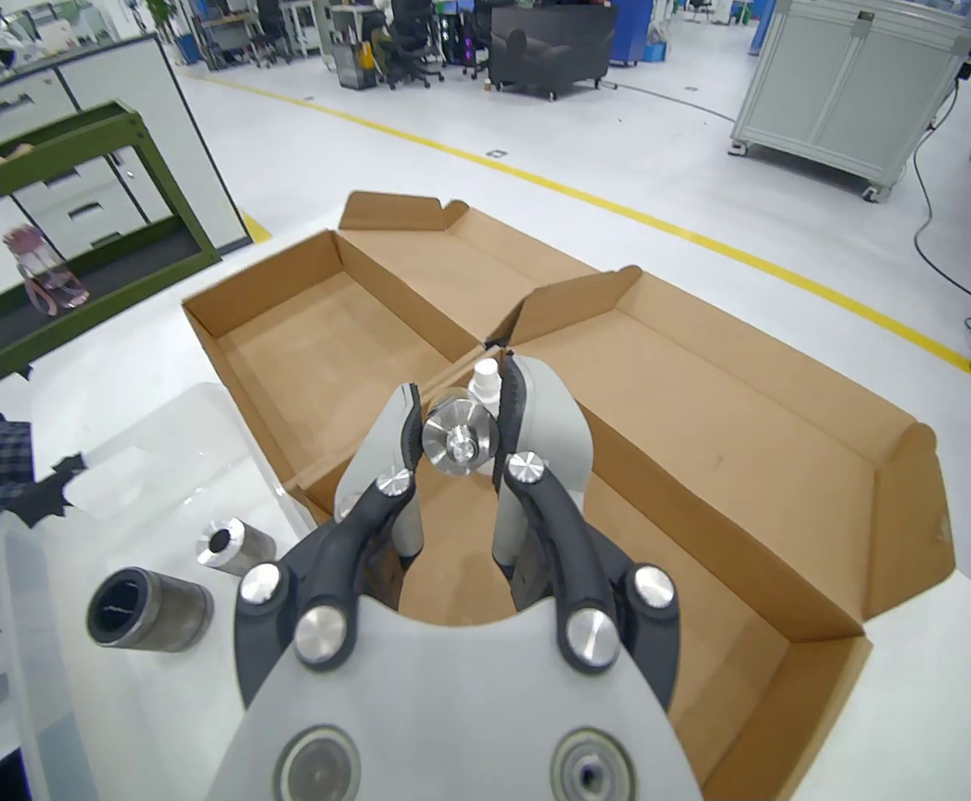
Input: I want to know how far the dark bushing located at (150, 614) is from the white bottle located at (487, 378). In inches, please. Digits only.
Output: 10.9
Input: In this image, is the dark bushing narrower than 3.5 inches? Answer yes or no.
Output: Yes
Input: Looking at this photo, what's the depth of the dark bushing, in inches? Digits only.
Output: 9.2
